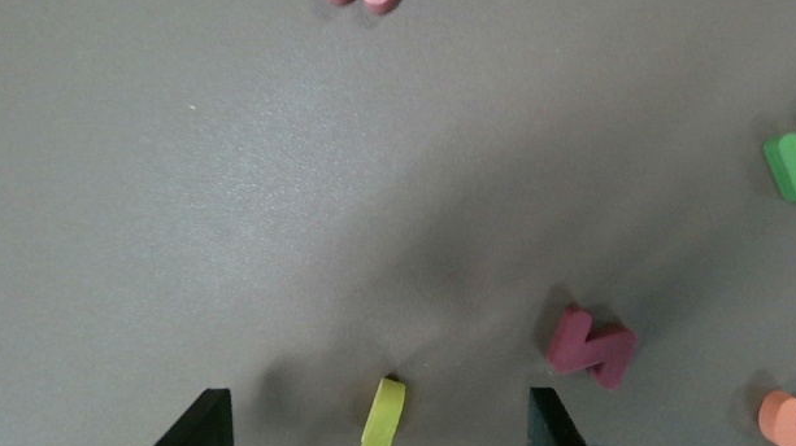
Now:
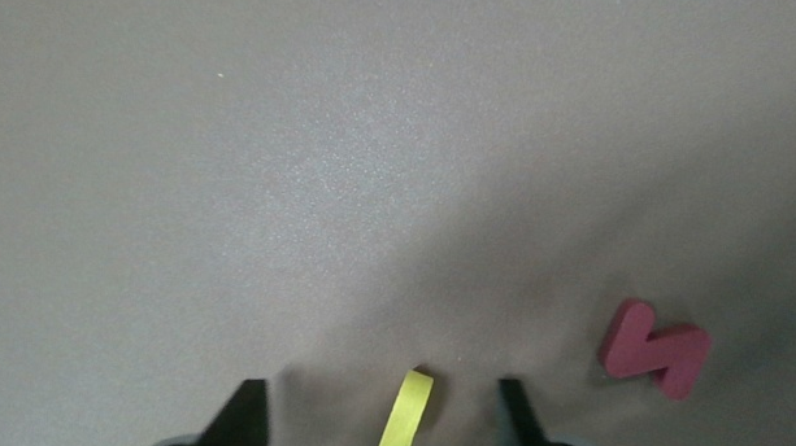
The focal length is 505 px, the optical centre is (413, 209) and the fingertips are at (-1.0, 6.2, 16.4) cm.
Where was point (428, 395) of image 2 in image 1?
[403, 400]
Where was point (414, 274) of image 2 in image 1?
[384, 291]
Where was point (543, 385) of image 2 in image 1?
[500, 383]
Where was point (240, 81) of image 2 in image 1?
[212, 112]
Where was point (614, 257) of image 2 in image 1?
[557, 270]
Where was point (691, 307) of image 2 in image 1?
[619, 312]
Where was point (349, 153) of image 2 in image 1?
[321, 182]
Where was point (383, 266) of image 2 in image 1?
[355, 285]
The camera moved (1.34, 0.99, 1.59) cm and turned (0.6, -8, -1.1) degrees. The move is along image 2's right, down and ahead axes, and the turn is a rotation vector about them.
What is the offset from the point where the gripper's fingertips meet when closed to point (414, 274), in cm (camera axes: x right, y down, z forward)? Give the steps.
Same point in image 1: (384, 291)
Lens distortion: small
With the camera's turn undone = (384, 291) rotated by (-0.6, 8, 1.1) degrees = (453, 297)
Shift in x = 453 - 414 = 39 px
Pixels from centre = 453 - 413 = 40 px
Depth = (focal length × move right - pixels from centre × move ahead) / shift = (505 × 1.34 - 40 × 1.59) / 39 = (676.7 - 63.6) / 39 = 613.1 / 39 = 15.7 cm
Right of the camera = (x - centre x) × depth / focal length = (414 - 413) × 15.7 / 505 = 0.0 cm
Down from the camera = (y - centre y) × depth / focal length = (274 - 209) × 15.7 / 505 = 2.0 cm
From the fingertips = (right, down, depth) - fingertips = (0.0, 2.0, 15.7) - (-1.0, 6.2, 16.4) = (1.0, -4.2, -0.7) cm
If I closed now, would that point be between the fingertips? no
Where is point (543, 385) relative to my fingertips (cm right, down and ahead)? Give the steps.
Same point in image 1: (500, 383)
Lens distortion: small
With the camera's turn undone = (500, 383) rotated by (-0.6, 8, 1.1) degrees = (572, 397)
Shift in x = 572 - 543 = 29 px
Pixels from centre = 572 - 413 = 159 px
Depth = (focal length × move right - pixels from centre × move ahead) / shift = (505 × 1.34 - 159 × 1.59) / 29 = (676.7 - 252.81) / 29 = 423.89 / 29 = 14.6 cm
Right of the camera = (x - centre x) × depth / focal length = (543 - 413) × 14.6 / 505 = 3.8 cm
Down from the camera = (y - centre y) × depth / focal length = (385 - 209) × 14.6 / 505 = 5.1 cm
From the fingertips = (right, down, depth) - fingertips = (3.8, 5.1, 14.6) - (-1.0, 6.2, 16.4) = (4.8, -1.1, -1.8) cm
If I closed now, would that point be between the fingertips? maybe
